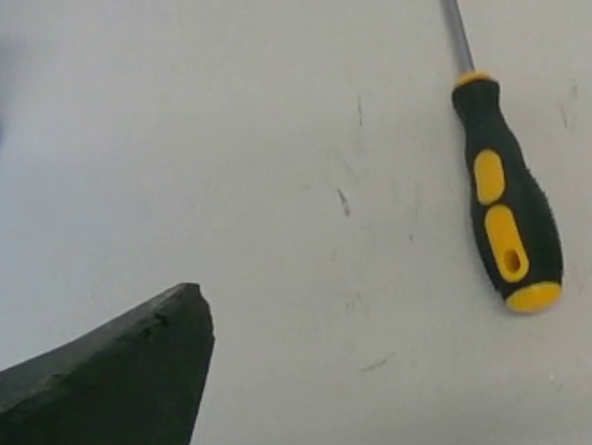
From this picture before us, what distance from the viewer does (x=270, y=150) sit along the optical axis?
334mm

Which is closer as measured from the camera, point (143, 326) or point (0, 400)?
point (0, 400)

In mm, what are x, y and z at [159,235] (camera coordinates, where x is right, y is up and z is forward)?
(-53, -5, 327)

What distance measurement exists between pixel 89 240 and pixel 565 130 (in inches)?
7.88

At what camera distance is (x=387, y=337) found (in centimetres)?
29.3

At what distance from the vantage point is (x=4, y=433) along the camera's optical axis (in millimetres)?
88

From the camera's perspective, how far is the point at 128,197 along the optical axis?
336 millimetres

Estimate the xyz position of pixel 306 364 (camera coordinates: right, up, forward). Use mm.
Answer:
(5, -53, 295)

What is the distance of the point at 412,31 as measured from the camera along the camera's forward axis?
347mm

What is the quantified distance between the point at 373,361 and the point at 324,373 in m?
0.018

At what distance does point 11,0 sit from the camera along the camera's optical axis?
390mm

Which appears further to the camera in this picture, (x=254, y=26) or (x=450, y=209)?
(x=254, y=26)

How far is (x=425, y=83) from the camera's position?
0.335m

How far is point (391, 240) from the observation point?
308 mm

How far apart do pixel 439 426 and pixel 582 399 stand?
5.3 cm

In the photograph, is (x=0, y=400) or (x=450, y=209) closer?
(x=0, y=400)

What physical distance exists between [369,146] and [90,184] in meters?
0.116

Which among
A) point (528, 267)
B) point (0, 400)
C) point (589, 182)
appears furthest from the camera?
point (589, 182)

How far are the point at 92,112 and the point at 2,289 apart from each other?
0.082 metres

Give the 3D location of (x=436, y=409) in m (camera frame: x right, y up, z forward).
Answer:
(0.051, -0.068, 0.279)

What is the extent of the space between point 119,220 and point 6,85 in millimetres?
90

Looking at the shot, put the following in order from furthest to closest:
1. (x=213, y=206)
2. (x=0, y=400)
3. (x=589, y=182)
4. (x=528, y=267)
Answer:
(x=213, y=206)
(x=589, y=182)
(x=528, y=267)
(x=0, y=400)

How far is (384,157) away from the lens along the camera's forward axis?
1.061 feet
